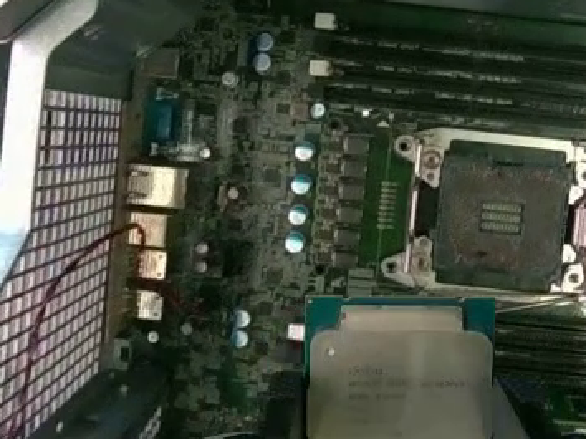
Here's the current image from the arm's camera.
In the real world, how wide is the black cpu socket at (500, 217) in mm?
58 millimetres.

Depth of the black cpu socket at (500, 217) from the viewer in mm?
297 millimetres.

